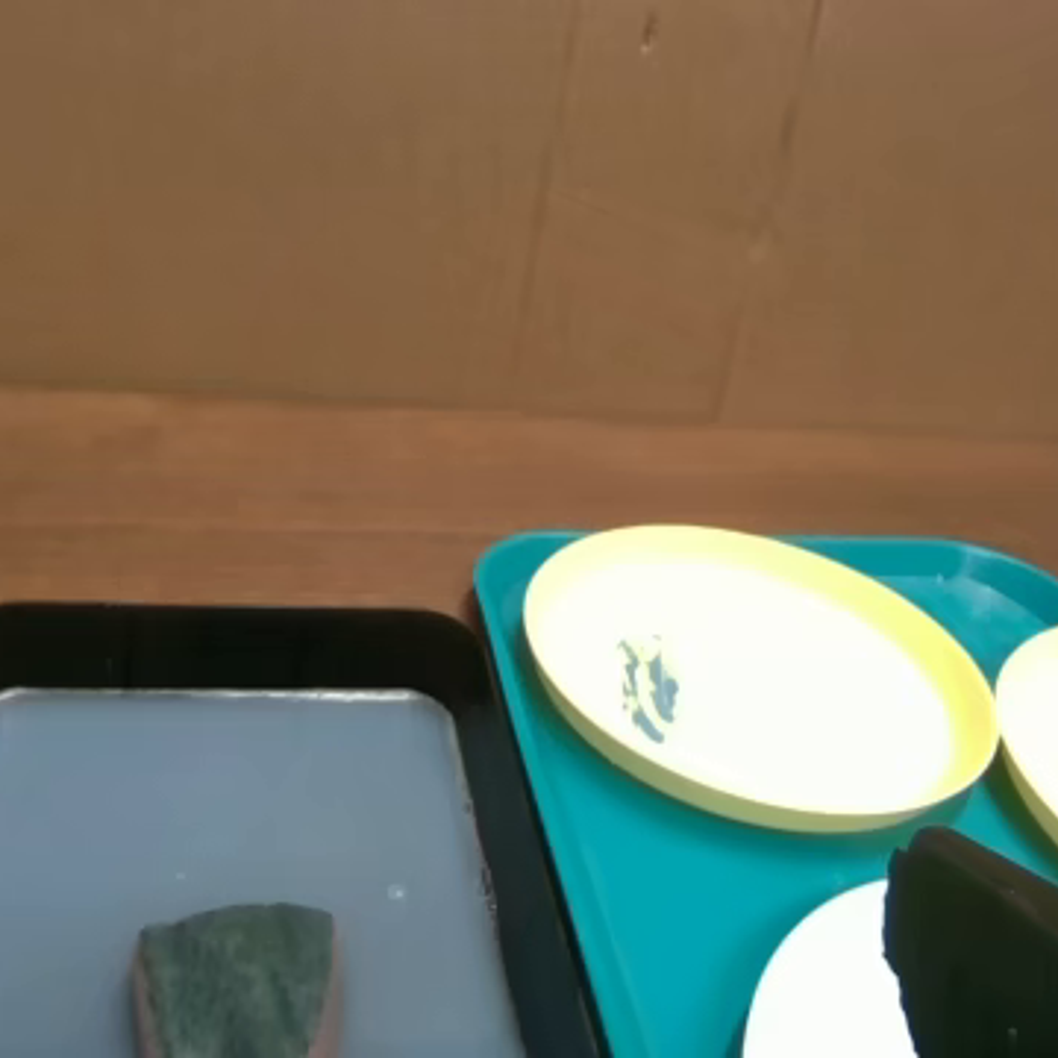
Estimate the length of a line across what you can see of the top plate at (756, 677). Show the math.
Real size ≈ 18.0 cm
Edges: (527, 603), (987, 757)
Size in the image = √((987 − 527)² + (757 − 603)²) = 485 px
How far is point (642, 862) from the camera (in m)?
0.31
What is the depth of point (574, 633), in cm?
40.7
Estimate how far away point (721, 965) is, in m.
0.28
